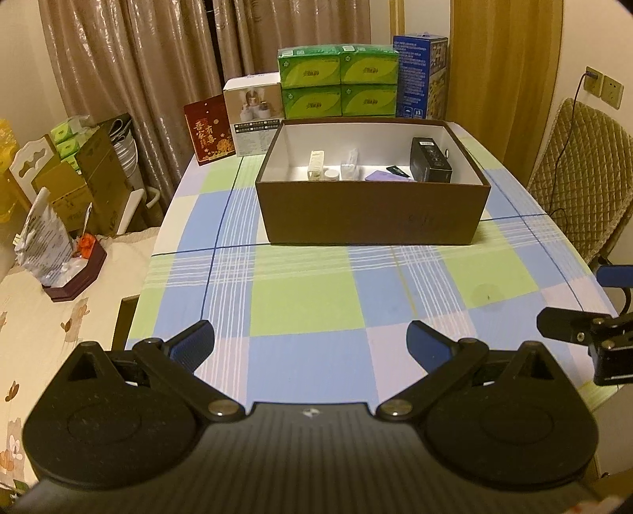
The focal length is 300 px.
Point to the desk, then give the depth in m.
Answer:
(304, 301), 0.399 m

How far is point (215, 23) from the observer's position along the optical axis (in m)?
1.09

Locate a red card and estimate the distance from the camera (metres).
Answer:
(207, 133), 0.638 metres

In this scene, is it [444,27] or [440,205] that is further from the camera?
[444,27]

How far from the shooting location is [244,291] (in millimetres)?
418

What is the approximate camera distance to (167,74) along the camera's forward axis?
1261 mm

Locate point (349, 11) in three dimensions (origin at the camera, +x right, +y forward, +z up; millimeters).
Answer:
(210, 1164, 1269)

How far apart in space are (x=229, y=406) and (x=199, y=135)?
2.290 ft

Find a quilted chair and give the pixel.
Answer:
[582,182]

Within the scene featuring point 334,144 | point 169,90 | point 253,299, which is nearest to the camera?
point 253,299

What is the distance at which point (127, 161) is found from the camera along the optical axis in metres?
1.29

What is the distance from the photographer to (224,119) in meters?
0.63

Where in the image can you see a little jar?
[332,175]

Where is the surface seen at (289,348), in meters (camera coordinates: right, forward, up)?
(-0.025, 0.348, -0.119)

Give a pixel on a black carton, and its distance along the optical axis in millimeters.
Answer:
(429, 160), 482 millimeters

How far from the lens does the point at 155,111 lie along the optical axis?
1366mm

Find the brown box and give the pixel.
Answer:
[372,214]

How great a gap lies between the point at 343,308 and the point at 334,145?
36.6cm

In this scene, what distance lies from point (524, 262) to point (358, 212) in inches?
11.96

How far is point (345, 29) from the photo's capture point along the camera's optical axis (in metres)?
1.23

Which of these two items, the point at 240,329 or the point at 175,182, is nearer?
the point at 240,329

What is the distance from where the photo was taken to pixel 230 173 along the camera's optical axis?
0.65 metres

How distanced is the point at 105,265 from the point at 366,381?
98.4 centimetres
